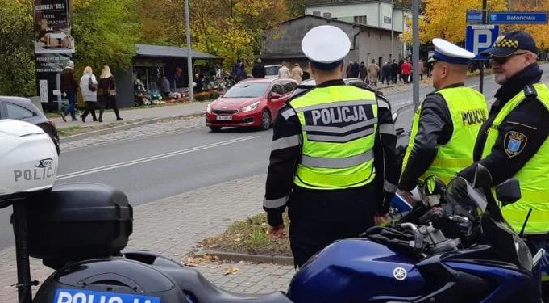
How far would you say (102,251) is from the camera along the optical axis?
314cm

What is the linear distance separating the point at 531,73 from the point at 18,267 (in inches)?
108

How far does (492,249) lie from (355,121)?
124 centimetres

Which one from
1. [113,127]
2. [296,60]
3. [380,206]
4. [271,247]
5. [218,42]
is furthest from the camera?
[296,60]

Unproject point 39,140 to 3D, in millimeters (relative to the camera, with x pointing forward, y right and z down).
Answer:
(3148, -953, -45)

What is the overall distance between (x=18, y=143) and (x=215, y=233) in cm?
566

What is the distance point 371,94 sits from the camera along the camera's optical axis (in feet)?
14.2

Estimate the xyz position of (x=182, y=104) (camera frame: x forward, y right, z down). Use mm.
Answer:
(35941, -4270, -2171)

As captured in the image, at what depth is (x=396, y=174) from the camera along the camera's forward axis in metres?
4.38

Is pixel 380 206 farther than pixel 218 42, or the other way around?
pixel 218 42

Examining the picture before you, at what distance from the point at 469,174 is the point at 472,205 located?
0.43 metres

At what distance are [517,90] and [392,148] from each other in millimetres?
744

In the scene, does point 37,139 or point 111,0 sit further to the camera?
point 111,0

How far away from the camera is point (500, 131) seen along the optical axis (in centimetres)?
410

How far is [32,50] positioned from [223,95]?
1129 cm

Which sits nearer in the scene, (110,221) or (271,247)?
(110,221)

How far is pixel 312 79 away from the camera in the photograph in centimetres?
465

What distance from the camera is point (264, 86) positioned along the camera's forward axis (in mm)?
23131

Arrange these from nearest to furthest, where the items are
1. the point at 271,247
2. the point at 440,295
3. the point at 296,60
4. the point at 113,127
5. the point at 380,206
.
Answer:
the point at 440,295
the point at 380,206
the point at 271,247
the point at 113,127
the point at 296,60

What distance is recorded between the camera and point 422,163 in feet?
16.0

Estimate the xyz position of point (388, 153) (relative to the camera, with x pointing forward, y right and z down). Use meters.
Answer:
(4.32, 0.65, 0.01)

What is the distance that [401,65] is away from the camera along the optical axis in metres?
56.4

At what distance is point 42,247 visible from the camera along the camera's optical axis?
3.12m
